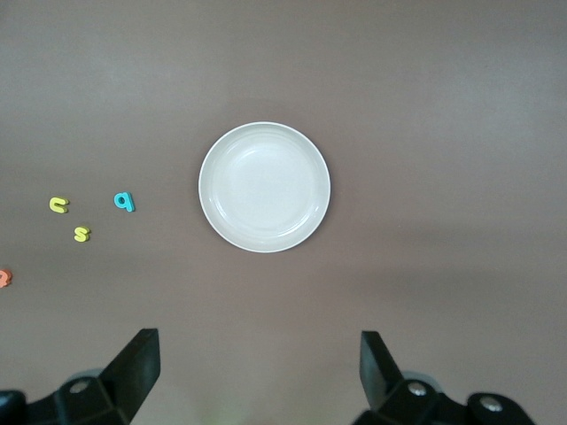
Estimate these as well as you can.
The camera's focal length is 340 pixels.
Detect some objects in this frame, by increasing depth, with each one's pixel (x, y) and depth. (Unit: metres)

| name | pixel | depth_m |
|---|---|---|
| white plate | [264, 187] | 0.537 |
| yellow letter | [57, 204] | 0.550 |
| blue letter | [123, 200] | 0.551 |
| yellow letter | [81, 234] | 0.556 |

